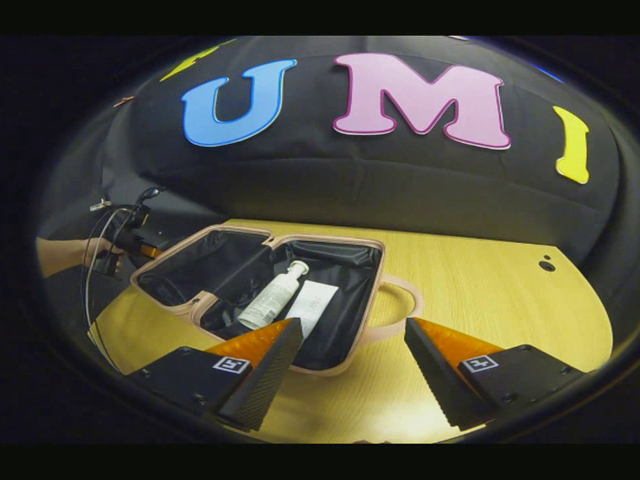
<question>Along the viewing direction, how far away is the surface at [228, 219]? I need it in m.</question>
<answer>about 0.699 metres</answer>
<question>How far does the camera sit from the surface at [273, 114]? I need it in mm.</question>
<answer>about 356 millimetres</answer>
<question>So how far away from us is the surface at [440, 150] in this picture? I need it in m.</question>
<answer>about 0.322 metres</answer>
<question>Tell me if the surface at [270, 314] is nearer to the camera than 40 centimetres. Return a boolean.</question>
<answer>true</answer>
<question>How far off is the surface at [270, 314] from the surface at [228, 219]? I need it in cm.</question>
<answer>about 54.6 centimetres</answer>
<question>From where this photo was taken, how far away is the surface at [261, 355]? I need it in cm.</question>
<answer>about 8.7 centimetres</answer>
